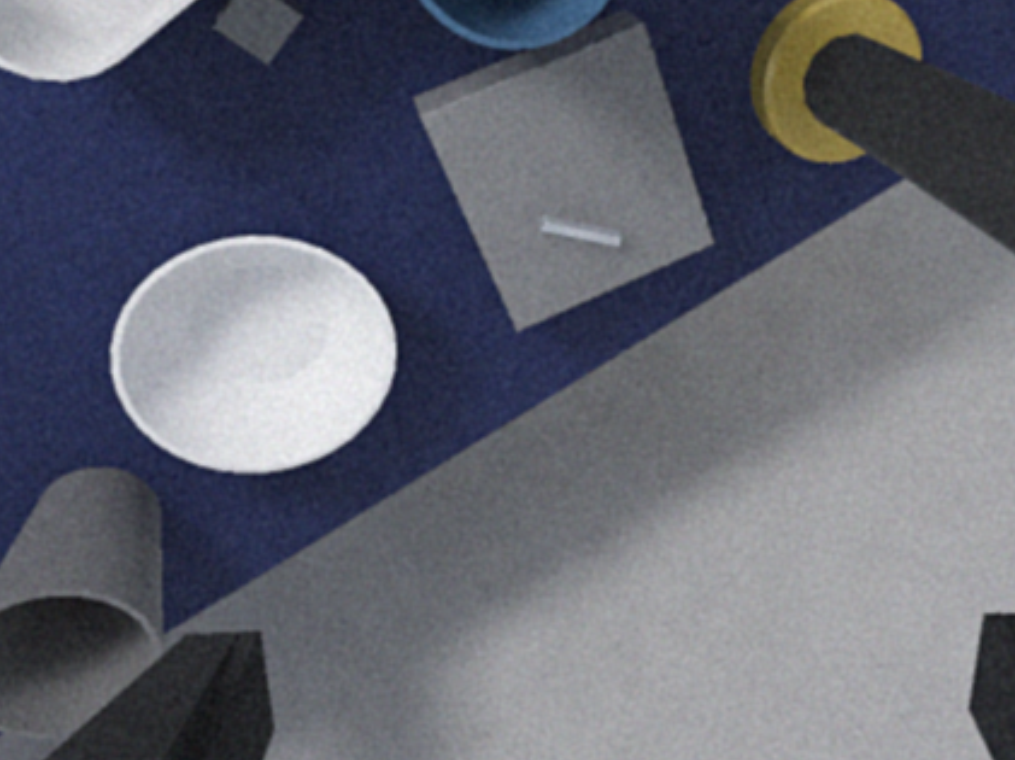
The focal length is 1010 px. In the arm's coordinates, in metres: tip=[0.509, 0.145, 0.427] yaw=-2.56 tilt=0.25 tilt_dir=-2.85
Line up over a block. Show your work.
Block: pixel (259, 18)
Spot straight below the gripper: (384, 30)
Gap right in the picture ≈ -0.053 m
Gap up in the picture ≈ 0.013 m
Picture right, in the arm's axes = (cos(yaw), sin(yaw)) = (cos(-2.56), sin(-2.56)) = (-0.836, -0.549)
Picture up, in the arm's axes = (-sin(yaw), cos(yaw)) = (0.549, -0.836)
Move = gap right × picture right + gap up × picture up = -0.053 × (-0.836, -0.549) + 0.013 × (0.549, -0.836) = (0.051, 0.018) m
New position = tip + move = (0.509, 0.145) + (0.051, 0.018) = (0.560, 0.163) m
Length of the move = √(0.051² + 0.018²) = 0.054 m
Lined up already (within 0.02 m)? 0.054 ≥ 0.02, so no
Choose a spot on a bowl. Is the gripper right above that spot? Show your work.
Bowl: pixel (254, 353)
Spot straight below the gripper: (384, 30)
Gap right in the picture ≈ -0.077 m
Gap up in the picture ≈ -0.156 m
Picture right, in the arm's axes = (cos(yaw), sin(yaw)) = (cos(-2.56), sin(-2.56)) = (-0.836, -0.549)
Picture up, in the arm's axes = (-sin(yaw), cos(yaw)) = (0.549, -0.836)
Move = gap right × picture right + gap up × picture up = -0.077 × (-0.836, -0.549) + (-0.156) × (0.549, -0.836) = (-0.021, 0.173) m
New position = tip + move = (0.509, 0.145) + (-0.021, 0.173) = (0.488, 0.318) m
Length of the move = √((-0.021)² + 0.173²) = 0.174 m
Lined up (within 0.02 m)? 0.174 ≥ 0.02, so no
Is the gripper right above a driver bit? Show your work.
Driver bit: pixel (579, 230)
Spot straight below the gripper: (384, 30)
Gap right in the picture ≈ 0.081 m
Gap up in the picture ≈ -0.093 m
Picture right, in the arm's axes = (cos(yaw), sin(yaw)) = (cos(-2.56), sin(-2.56)) = (-0.836, -0.549)
Picture up, in the arm's axes = (-sin(yaw), cos(yaw)) = (0.549, -0.836)
Move = gap right × picture right + gap up × picture up = 0.081 × (-0.836, -0.549) + (-0.093) × (0.549, -0.836) = (-0.119, 0.033) m
New position = tip + move = (0.509, 0.145) + (-0.119, 0.033) = (0.390, 0.178) m
Length of the move = √((-0.119)² + 0.033²) = 0.123 m
Lined up (within 0.02 m)? 0.123 ≥ 0.02, so no
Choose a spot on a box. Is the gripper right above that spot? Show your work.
Box: pixel (567, 162)
Spot straight below the gripper: (384, 30)
Gap right in the picture ≈ 0.077 m
Gap up in the picture ≈ -0.061 m
Picture right, in the arm's axes = (cos(yaw), sin(yaw)) = (cos(-2.56), sin(-2.56)) = (-0.836, -0.549)
Picture up, in the arm's axes = (-sin(yaw), cos(yaw)) = (0.549, -0.836)
Move = gap right × picture right + gap up × picture up = 0.077 × (-0.836, -0.549) + (-0.061) × (0.549, -0.836) = (-0.098, 0.009) m
New position = tip + move = (0.509, 0.145) + (-0.098, 0.009) = (0.411, 0.154) m
Length of the move = √((-0.098)² + 0.009²) = 0.098 m
Lined up (within 0.02 m)? 0.098 ≥ 0.02, so no
